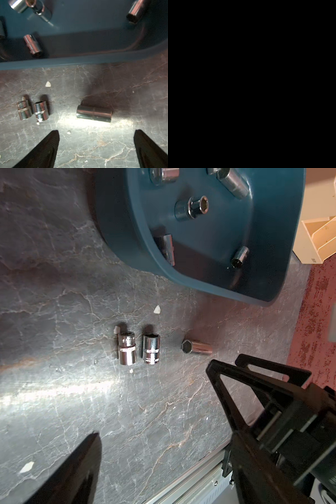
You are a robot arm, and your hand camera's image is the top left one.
Q: How long is the long chrome socket seen at (94, 114) from one end to the other?
A: I'd guess 5.0cm.
Q: Work out which of the shallow teal plastic storage box seen at (64, 61) and the dark veined table seen at (166, 101) is closer to the camera.
A: The shallow teal plastic storage box, I think.
Q: For this image, determine the depth of the long chrome socket seen at (94, 114).
A: Roughly 13.2cm from the viewpoint.
